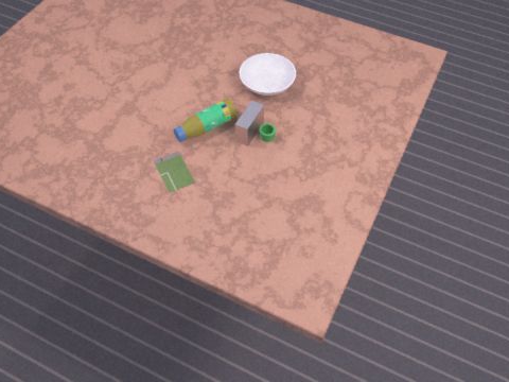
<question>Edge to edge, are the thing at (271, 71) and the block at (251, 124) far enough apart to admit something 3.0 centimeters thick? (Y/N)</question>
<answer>Y.</answer>
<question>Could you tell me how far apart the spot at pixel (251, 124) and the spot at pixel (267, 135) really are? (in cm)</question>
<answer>~4.1 centimeters.</answer>
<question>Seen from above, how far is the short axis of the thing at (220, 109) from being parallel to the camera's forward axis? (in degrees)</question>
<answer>~35°.</answer>
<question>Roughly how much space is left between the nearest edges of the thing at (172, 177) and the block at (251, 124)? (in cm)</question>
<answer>~11.3 centimeters.</answer>
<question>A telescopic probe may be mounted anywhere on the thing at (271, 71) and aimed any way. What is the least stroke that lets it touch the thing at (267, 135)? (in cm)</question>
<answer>~7.6 centimeters.</answer>
